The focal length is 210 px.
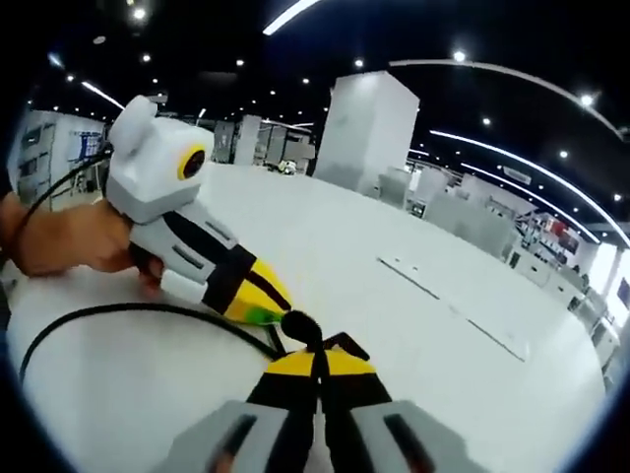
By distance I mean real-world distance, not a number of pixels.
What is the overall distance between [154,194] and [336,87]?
365.1cm

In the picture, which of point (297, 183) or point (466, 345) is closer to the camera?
point (466, 345)

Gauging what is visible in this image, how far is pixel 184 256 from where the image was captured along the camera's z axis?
118 millimetres

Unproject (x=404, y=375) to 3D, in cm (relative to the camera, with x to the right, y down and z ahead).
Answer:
(6.9, 9.9, 13.2)

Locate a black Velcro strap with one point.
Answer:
(300,323)

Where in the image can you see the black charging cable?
(119, 307)

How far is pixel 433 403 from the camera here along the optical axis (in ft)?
0.35

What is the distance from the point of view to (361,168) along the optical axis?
2.57m

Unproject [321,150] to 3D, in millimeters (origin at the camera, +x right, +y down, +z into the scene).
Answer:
(68, -1631, 3081)

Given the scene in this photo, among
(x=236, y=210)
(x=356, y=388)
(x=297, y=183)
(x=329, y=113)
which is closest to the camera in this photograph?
(x=356, y=388)

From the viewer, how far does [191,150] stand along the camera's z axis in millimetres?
99

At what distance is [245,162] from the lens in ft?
20.74

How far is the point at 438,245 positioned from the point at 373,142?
2.46 m

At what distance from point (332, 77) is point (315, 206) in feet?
13.01

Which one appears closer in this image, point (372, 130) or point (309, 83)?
point (372, 130)

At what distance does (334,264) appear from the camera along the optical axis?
28.4 centimetres

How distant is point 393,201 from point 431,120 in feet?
10.79

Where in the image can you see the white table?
[395, 325]

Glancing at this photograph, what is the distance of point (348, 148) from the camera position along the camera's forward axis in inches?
105.19

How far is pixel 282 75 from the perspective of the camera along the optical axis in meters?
3.08
